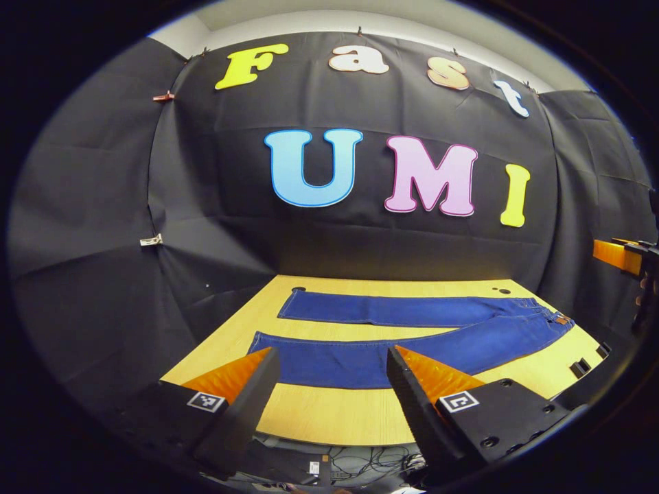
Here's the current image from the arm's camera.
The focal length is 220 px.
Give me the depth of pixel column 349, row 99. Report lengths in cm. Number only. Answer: 58
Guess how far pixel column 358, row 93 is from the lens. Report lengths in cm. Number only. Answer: 58
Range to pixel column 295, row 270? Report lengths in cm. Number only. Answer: 87
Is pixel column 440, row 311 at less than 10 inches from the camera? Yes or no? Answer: No
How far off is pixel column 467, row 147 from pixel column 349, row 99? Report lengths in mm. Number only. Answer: 461
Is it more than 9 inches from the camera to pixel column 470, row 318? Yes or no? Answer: Yes
